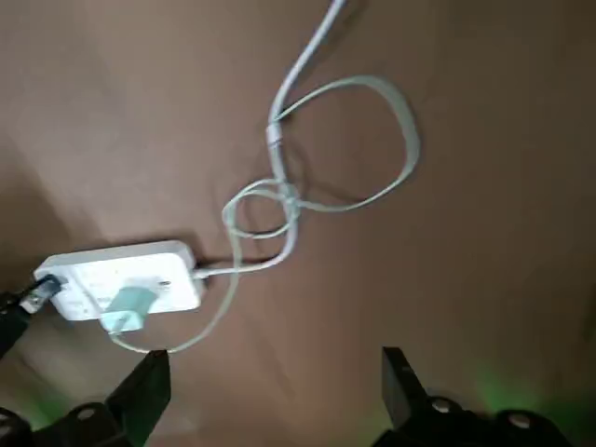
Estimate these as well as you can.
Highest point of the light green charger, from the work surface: 0.075 m
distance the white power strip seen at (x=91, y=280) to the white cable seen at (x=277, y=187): 0.245 m
